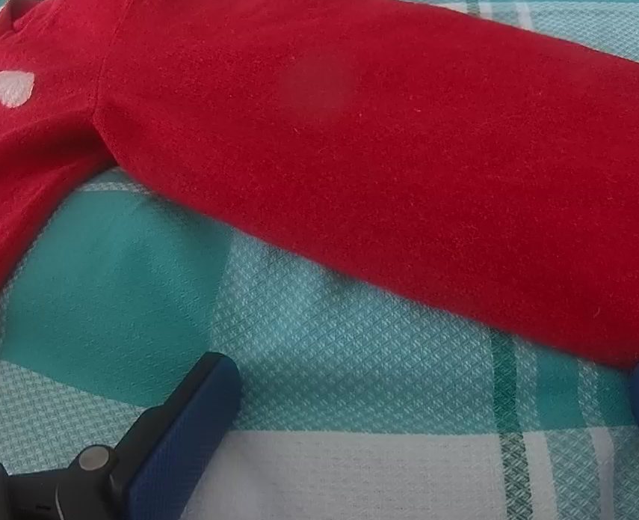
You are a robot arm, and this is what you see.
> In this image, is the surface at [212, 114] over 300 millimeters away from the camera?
no
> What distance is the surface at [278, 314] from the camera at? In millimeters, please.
112 millimeters.
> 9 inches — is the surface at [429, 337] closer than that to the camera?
yes
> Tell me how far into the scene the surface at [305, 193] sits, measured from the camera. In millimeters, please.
Roughly 125 millimeters.
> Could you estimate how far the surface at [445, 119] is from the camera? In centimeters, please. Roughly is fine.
Somewhere near 13 centimeters.
